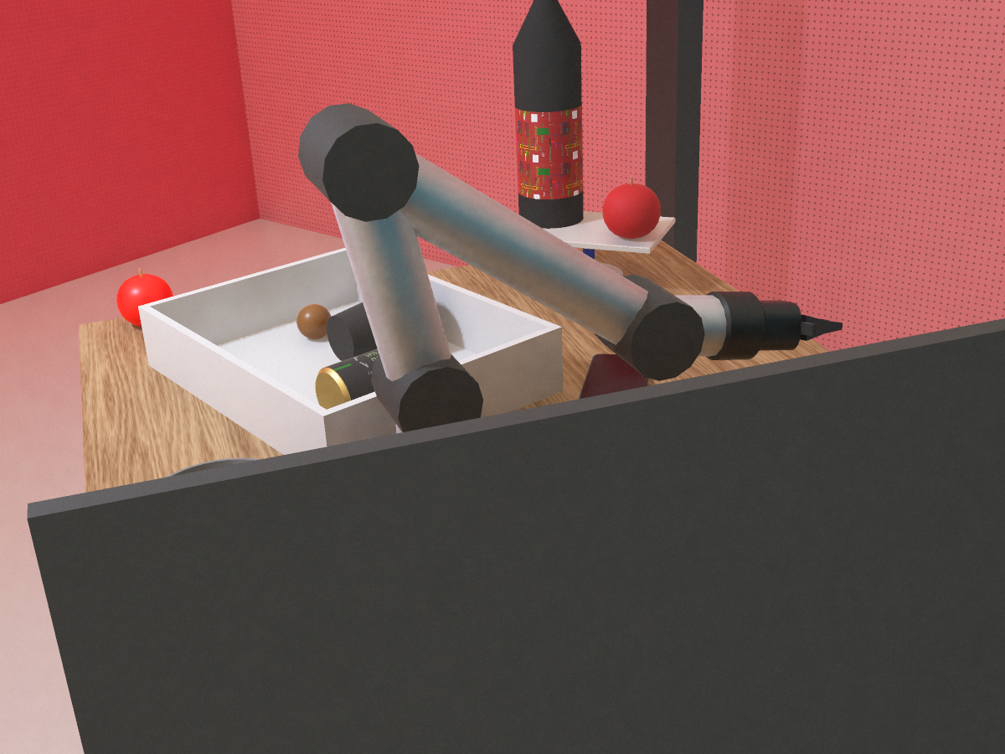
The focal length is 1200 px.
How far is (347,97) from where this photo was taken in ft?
15.09

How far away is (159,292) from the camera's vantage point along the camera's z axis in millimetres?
1509

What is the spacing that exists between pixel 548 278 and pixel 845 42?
99.37 inches

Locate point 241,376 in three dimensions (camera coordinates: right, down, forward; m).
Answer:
(-0.267, 0.000, 1.225)

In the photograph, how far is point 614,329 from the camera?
111.0 centimetres

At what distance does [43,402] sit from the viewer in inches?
141.22

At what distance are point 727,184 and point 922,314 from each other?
2.297 ft

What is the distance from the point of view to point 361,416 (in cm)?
113.9

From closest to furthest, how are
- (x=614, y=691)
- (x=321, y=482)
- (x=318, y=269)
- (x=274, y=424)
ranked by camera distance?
1. (x=321, y=482)
2. (x=614, y=691)
3. (x=274, y=424)
4. (x=318, y=269)

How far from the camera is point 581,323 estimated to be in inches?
43.62

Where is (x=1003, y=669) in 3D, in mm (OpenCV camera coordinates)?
(474, 277, 1134)

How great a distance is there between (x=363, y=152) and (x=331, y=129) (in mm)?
35

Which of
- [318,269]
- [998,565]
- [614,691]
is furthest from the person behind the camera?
[318,269]

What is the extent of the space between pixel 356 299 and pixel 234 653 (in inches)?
30.99

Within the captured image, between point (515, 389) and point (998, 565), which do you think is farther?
point (515, 389)

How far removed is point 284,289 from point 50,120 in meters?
3.27

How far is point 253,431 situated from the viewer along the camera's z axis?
1.25 meters

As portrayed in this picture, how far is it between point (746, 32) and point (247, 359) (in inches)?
96.79

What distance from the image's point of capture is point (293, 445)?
1179 mm

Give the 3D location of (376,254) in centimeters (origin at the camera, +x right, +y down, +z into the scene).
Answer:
(-10.3, -10.1, 98.2)

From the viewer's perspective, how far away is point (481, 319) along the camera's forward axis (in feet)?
4.51

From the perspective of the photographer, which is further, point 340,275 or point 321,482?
point 340,275

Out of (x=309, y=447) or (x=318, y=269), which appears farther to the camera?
(x=318, y=269)
